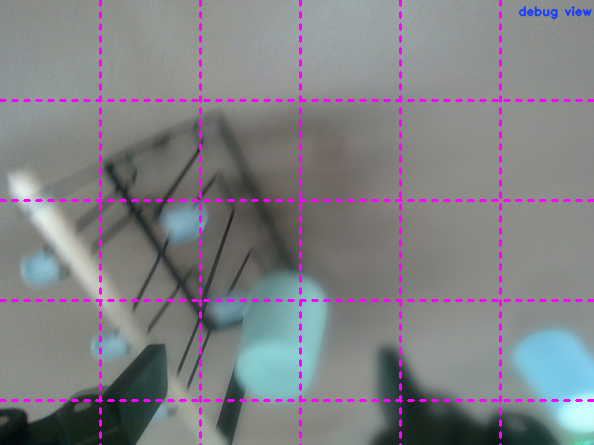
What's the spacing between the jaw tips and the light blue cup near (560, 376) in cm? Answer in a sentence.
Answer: The straight-line distance between the gripper tips and the light blue cup near (560, 376) is 36.0 cm.
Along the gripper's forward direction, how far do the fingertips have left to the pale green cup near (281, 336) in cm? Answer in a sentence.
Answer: The along-axis distance from the fingertips to the pale green cup near (281, 336) works out to 9.5 cm.
